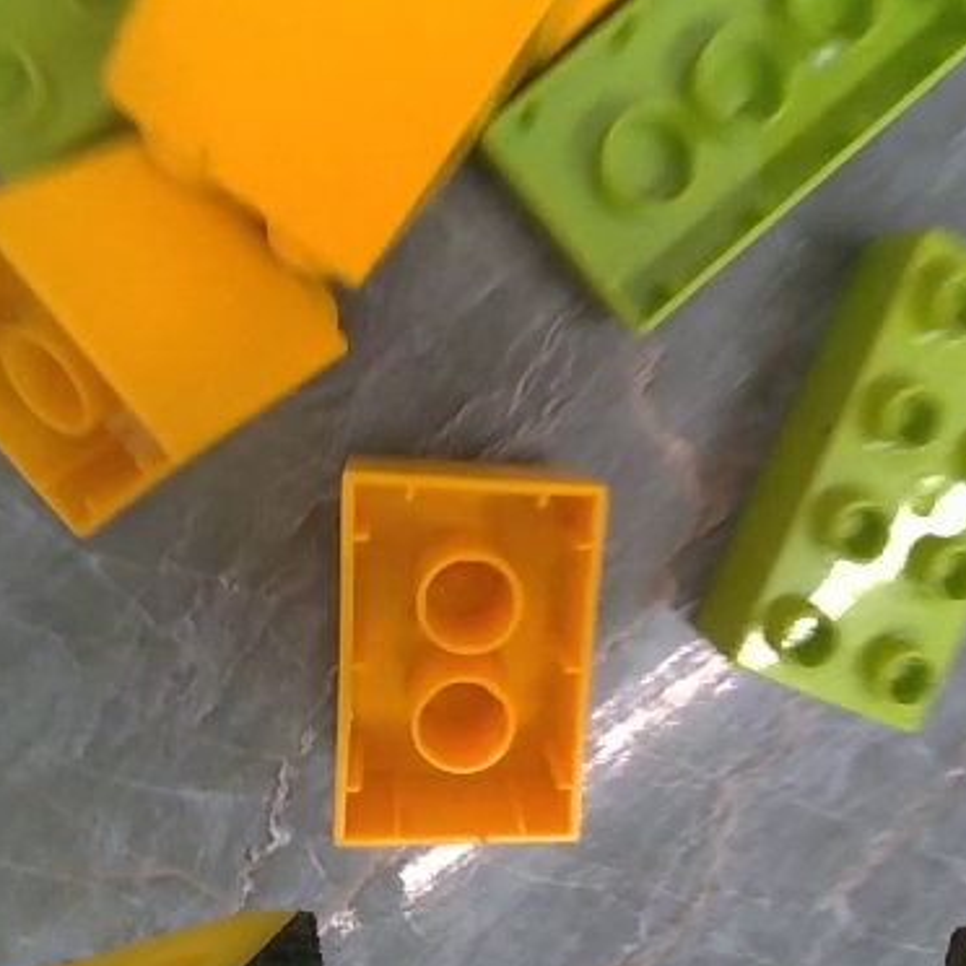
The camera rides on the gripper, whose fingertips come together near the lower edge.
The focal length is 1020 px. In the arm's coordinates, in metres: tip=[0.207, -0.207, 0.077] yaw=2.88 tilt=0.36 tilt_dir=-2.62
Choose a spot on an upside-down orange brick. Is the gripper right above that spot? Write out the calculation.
Upside-down orange brick: pixel (463, 655)
Where the gripper would land: (554, 784)
Gap right in the image ≈ -0.011 m
Gap up in the image ≈ 0.018 m
Image right, in the arm's axes = (cos(yaw), sin(yaw)) = (cos(2.88), sin(2.88)) = (-0.966, 0.259)
Image up, in the arm's axes = (-sin(yaw), cos(yaw)) = (-0.259, -0.966)
Move = gap right × image right + gap up × image up = -0.011 × (-0.966, 0.259) + 0.018 × (-0.259, -0.966) = (0.006, -0.020) m
Goal = tip + move = (0.207, -0.207) + (0.006, -0.020) = (0.213, -0.227) m
Distance to move = √(0.006² + (-0.020)²) = 0.021 m
Lined up (within 0.02 m)? 0.021 ≥ 0.02, so no
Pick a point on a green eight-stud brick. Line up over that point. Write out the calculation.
Green eight-stud brick: pixel (907, 476)
Where the gripper would land: (554, 784)
Gap right in the image ≈ 0.050 m
Gap up in the image ≈ 0.037 m
Image right, in the arm's axes = (cos(yaw), sin(yaw)) = (cos(2.88), sin(2.88)) = (-0.966, 0.259)
Image up, in the arm's axes = (-sin(yaw), cos(yaw)) = (-0.259, -0.966)
Move = gap right × image right + gap up × image up = 0.050 × (-0.966, 0.259) + 0.037 × (-0.259, -0.966) = (-0.058, -0.023) m
Goal = tip + move = (0.207, -0.207) + (-0.058, -0.023) = (0.149, -0.230) m
Distance to move = √((-0.058)² + (-0.023)²) = 0.062 m
Lined up before moving (within 0.02 m)? 0.062 ≥ 0.02, so no
